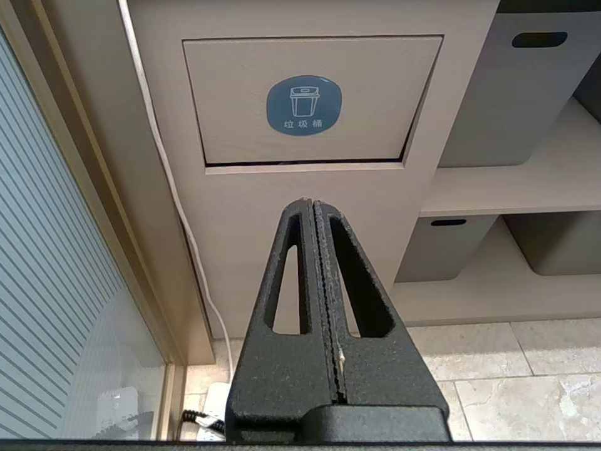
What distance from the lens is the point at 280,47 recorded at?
474 millimetres

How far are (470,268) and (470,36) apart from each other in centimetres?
79.8

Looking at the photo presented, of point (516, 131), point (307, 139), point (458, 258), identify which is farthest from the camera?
point (458, 258)

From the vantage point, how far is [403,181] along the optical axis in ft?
2.171

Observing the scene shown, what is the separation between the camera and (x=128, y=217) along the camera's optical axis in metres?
0.590

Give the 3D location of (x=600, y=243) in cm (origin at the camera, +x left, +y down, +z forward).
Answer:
(-73.0, 4.5, 104.0)

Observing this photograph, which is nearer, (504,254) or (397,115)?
(397,115)

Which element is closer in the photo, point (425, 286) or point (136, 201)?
point (136, 201)

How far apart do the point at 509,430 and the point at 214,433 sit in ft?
2.106

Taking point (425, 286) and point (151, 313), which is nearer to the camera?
point (151, 313)

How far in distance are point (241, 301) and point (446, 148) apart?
51.3 centimetres

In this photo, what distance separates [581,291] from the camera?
112.8 cm

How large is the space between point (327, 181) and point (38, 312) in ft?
1.388

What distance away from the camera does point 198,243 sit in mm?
722

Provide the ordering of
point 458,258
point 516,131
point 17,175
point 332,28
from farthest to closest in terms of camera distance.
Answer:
point 458,258 > point 516,131 > point 332,28 > point 17,175

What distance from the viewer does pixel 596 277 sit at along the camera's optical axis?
3.804ft

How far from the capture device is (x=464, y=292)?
3.643 feet

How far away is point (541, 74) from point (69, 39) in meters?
0.661

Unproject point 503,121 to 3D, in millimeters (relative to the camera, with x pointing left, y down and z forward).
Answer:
(-350, -180, 734)

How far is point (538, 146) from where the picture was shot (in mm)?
874

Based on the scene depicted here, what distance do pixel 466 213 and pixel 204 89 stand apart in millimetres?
508

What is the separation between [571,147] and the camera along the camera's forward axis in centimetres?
87.8

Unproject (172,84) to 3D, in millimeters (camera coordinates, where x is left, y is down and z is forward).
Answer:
(156, -171, 491)
